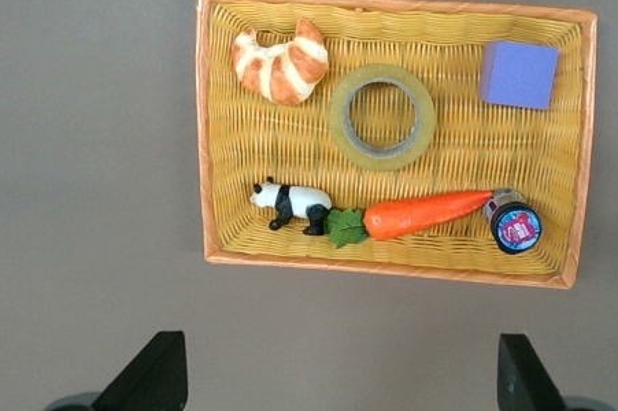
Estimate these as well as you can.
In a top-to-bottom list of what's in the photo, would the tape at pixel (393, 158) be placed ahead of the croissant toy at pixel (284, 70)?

no

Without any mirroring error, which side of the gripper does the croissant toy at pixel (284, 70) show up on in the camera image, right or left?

left

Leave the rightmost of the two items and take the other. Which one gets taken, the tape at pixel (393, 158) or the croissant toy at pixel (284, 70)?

the croissant toy

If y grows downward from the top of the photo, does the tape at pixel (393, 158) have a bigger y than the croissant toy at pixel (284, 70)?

yes

